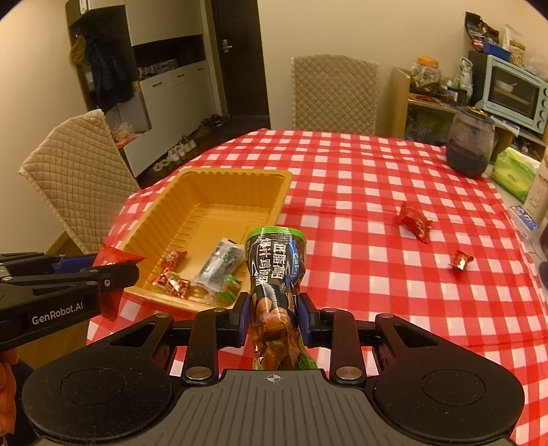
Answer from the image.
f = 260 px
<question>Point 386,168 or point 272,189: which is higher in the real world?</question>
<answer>Point 272,189</answer>
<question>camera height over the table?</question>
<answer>About 27.4 centimeters</answer>
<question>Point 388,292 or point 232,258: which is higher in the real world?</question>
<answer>Point 232,258</answer>
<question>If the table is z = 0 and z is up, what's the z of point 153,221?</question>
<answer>About 5.0 centimeters</answer>
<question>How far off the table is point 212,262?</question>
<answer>About 2.4 centimeters</answer>
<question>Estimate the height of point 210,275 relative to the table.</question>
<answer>About 2.2 centimeters</answer>
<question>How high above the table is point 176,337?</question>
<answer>About 19.3 centimeters</answer>
